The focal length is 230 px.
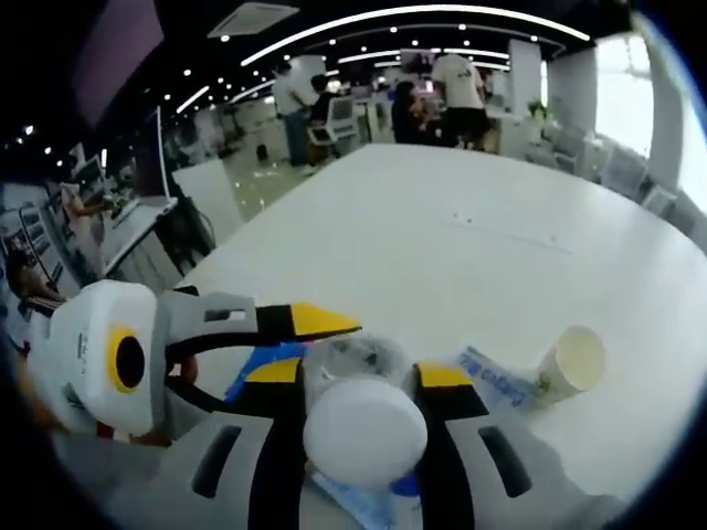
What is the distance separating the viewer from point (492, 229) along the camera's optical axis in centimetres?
40.4

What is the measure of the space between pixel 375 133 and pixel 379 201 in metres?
3.246

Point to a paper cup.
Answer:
(574, 362)

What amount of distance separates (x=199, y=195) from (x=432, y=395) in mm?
2051

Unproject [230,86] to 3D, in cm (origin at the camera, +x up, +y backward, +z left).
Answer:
(360.8, -330.1, 264.5)

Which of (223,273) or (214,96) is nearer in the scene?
(223,273)

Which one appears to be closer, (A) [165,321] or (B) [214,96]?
(A) [165,321]

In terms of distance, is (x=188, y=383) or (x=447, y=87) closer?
(x=188, y=383)

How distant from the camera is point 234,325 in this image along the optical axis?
117 mm

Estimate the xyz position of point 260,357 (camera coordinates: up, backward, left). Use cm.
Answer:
(-10.1, -21.5, 10.2)

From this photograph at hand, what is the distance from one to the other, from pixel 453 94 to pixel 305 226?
235.4cm

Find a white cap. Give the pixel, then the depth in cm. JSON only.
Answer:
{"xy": [365, 433], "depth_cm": 5.4}

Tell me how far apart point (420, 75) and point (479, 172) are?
2.697 metres

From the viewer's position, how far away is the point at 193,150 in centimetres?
345.0

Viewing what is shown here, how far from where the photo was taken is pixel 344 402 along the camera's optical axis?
61 millimetres

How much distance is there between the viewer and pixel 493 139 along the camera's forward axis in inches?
87.06

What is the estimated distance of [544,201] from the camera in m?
0.467

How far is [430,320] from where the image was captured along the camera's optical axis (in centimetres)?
27.9

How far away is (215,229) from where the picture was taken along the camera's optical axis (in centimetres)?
173.9
